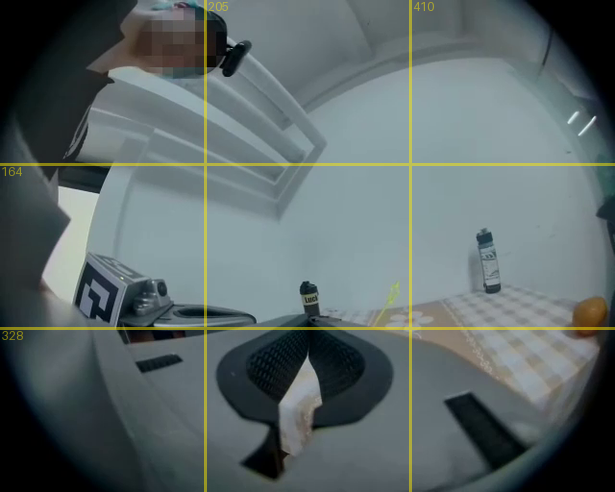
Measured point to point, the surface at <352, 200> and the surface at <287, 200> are 511 millimetres apart.
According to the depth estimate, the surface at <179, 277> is 505 millimetres from the camera.
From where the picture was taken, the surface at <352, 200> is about 813 millimetres away.
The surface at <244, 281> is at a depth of 775 millimetres.
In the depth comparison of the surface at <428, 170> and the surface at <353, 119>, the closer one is the surface at <428, 170>.
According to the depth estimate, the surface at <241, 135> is 808 millimetres from the camera.
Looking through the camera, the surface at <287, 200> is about 1095 millimetres away.
